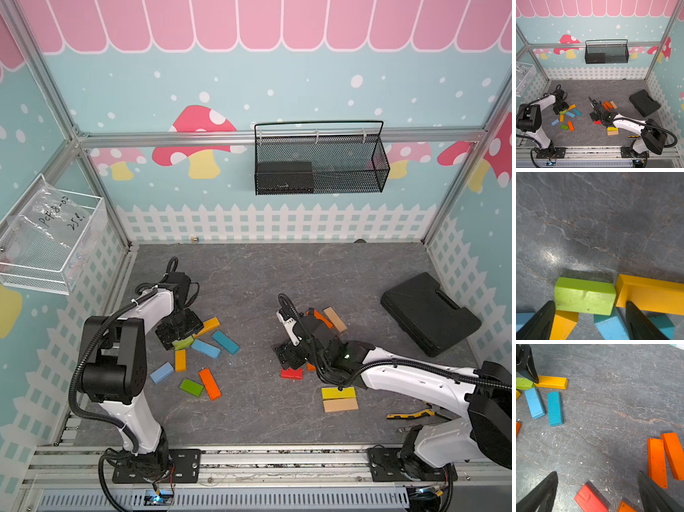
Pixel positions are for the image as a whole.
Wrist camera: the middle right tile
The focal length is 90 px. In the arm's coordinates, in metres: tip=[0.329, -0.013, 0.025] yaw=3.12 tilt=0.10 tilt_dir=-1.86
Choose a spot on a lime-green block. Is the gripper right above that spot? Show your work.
Lime-green block: pixel (584, 296)
Going straight down, the gripper lands at: (589, 305)
Offset right in the picture ≈ -0.004 m
Offset up in the picture ≈ 0.011 m
Picture right, in the arm's axes = (cos(yaw), sin(yaw)) = (cos(3.12), sin(3.12)) = (-1.000, 0.022)
Picture up, in the arm's axes = (-sin(yaw), cos(yaw)) = (-0.022, -1.000)
Move = offset right · picture right + offset up · picture up = -0.004 · (-1.000, 0.022) + 0.011 · (-0.022, -1.000) = (0.004, -0.011) m
Goal = tip + move = (0.329, -0.013) + (0.004, -0.011) = (0.333, -0.024) m
Length of the move = √(0.004² + (-0.011)²) = 0.012 m
Lined up (within 0.02 m)? 0.012 < 0.02, so yes
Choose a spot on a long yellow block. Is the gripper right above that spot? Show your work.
Long yellow block: pixel (660, 296)
Going straight down, the gripper lands at: (589, 305)
Offset right in the picture ≈ 0.070 m
Offset up in the picture ≈ 0.010 m
Picture right, in the arm's axes = (cos(yaw), sin(yaw)) = (cos(3.12), sin(3.12)) = (-1.000, 0.022)
Picture up, in the arm's axes = (-sin(yaw), cos(yaw)) = (-0.022, -1.000)
Move = offset right · picture right + offset up · picture up = 0.070 · (-1.000, 0.022) + 0.010 · (-0.022, -1.000) = (-0.070, -0.008) m
Goal = tip + move = (0.329, -0.013) + (-0.070, -0.008) = (0.259, -0.021) m
Length of the move = √((-0.070)² + (-0.008)²) = 0.070 m
Lined up (within 0.02 m)? 0.070 ≥ 0.02, so no
